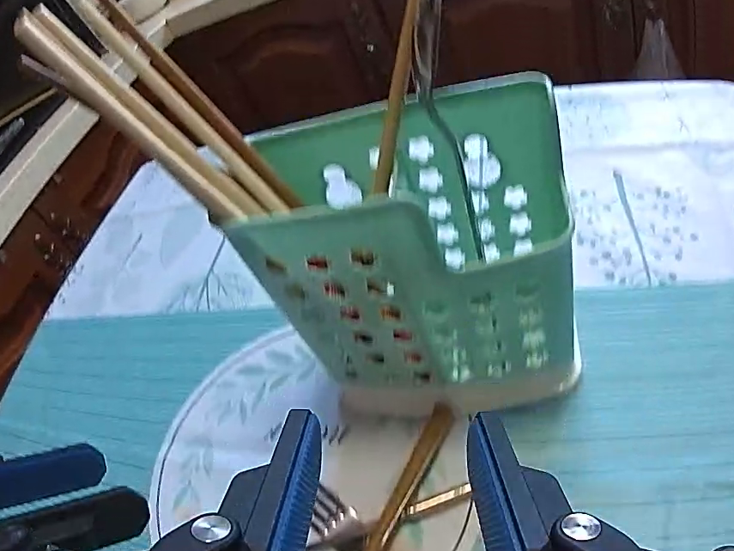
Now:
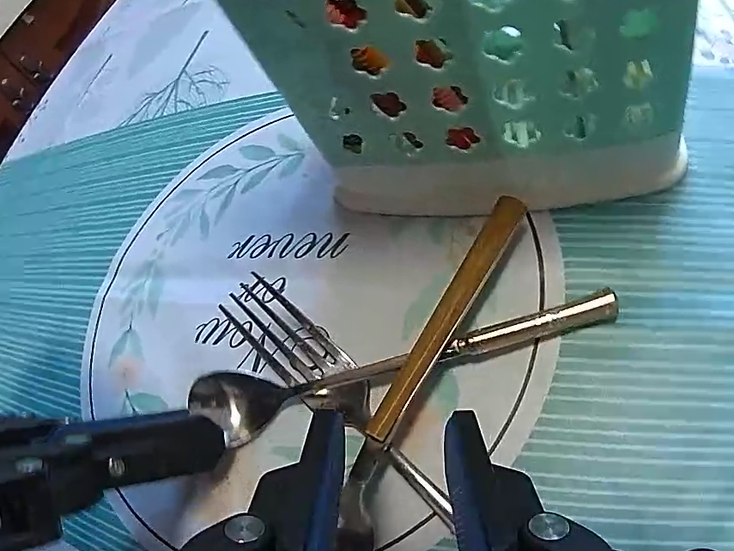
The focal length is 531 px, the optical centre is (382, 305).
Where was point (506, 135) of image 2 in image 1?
[451, 375]
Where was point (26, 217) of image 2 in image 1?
[78, 378]
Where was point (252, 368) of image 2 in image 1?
hidden
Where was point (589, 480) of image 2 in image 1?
out of view
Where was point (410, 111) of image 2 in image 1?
[390, 362]
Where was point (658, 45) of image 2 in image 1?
[546, 321]
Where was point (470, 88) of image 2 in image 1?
[426, 353]
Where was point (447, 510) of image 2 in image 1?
out of view
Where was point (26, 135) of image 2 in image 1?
[65, 297]
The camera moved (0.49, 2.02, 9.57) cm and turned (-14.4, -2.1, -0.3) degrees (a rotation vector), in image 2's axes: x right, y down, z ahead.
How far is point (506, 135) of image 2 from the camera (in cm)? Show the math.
In image 1: (451, 375)
Lens distortion: too large to triangulate
Estimated depth ≈ 14.6 cm
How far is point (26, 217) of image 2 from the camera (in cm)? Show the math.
In image 1: (78, 378)
Lens distortion: too large to triangulate
Estimated depth ≈ 29.3 cm
